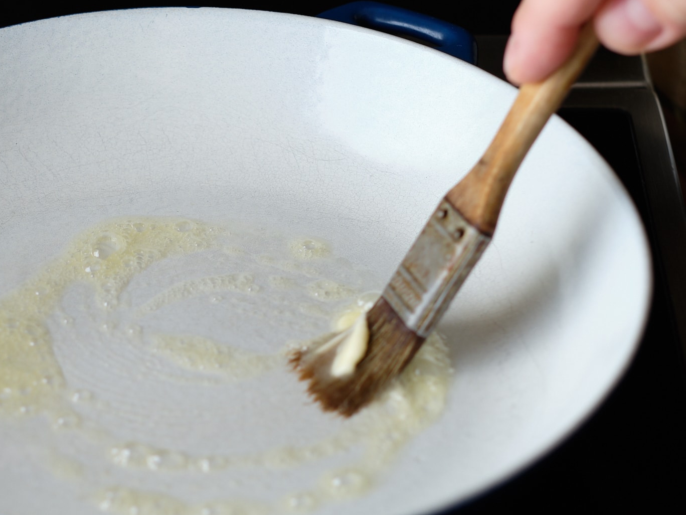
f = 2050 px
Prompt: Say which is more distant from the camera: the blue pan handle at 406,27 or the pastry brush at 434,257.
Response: The blue pan handle.

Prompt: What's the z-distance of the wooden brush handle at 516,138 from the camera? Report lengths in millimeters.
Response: 603 mm.

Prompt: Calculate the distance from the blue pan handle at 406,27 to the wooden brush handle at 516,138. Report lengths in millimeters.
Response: 120 mm.

